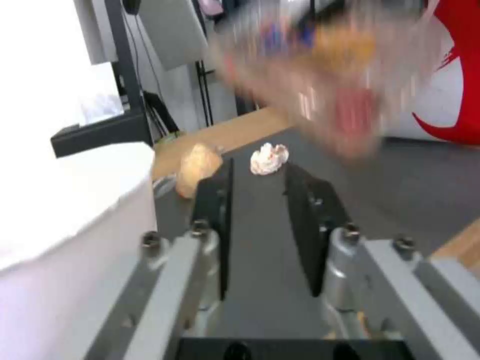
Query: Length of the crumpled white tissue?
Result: 6.7 centimeters.
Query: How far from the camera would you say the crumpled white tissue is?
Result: 40.1 centimeters.
